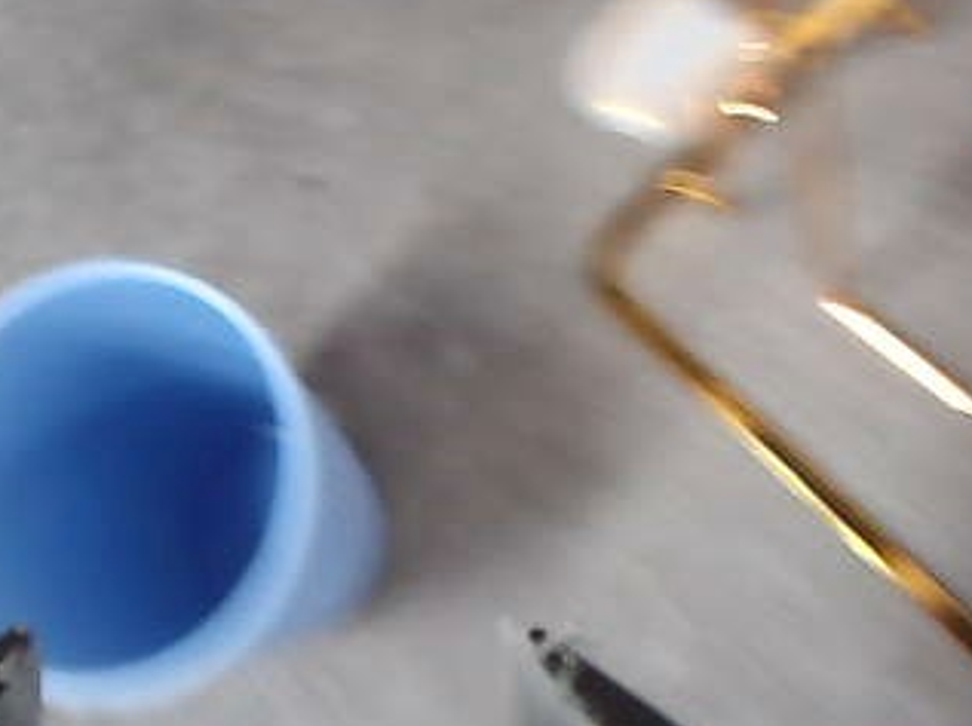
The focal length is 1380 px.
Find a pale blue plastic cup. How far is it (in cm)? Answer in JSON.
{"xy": [133, 491], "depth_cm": 33.9}
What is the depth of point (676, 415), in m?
0.33
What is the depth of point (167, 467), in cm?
35.1
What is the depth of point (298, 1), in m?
0.38
